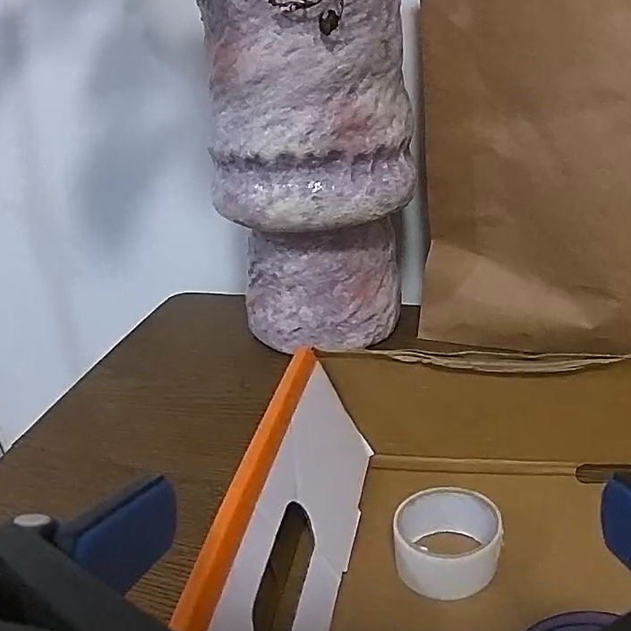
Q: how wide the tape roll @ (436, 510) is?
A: Probably around 4.2 cm.
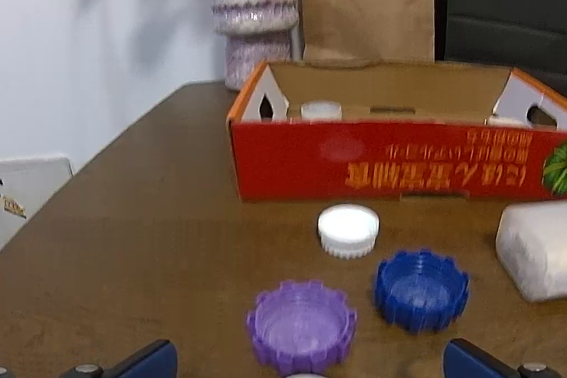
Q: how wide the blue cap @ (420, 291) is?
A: Probably around 5.1 cm.
